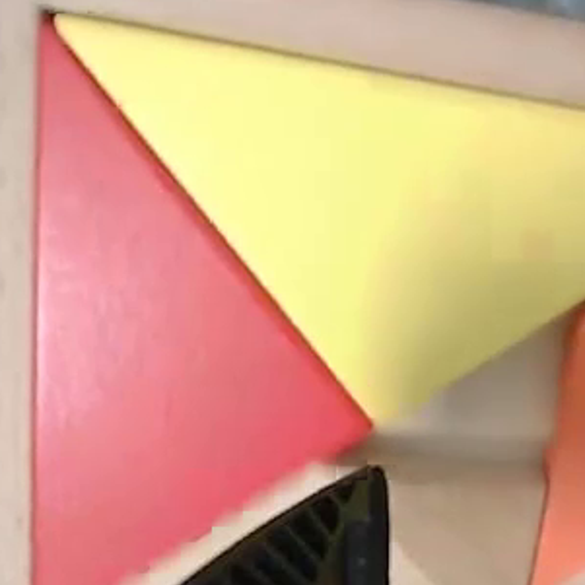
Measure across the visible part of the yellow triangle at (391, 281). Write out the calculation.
Actual size ≈ 4.9 cm
Edge pixels: (367, 415), (428, 82)
Size in the image = sqrt((428 - 367)^2 + (415 - 82)^2) = 339 px
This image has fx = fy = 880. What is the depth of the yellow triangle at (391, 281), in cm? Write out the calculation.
Distance from the camera = focal length * actual size / size in the image = 880 * 4.9 / 339 = 12.7 cm
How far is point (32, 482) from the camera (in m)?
0.139
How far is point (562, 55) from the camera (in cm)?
11.4
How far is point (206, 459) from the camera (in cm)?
13.7
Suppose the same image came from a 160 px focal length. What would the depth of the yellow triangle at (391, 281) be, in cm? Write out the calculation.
Distance from the camera = focal length * actual size / size in the image = 160 * 4.9 / 339 = 2.3 cm
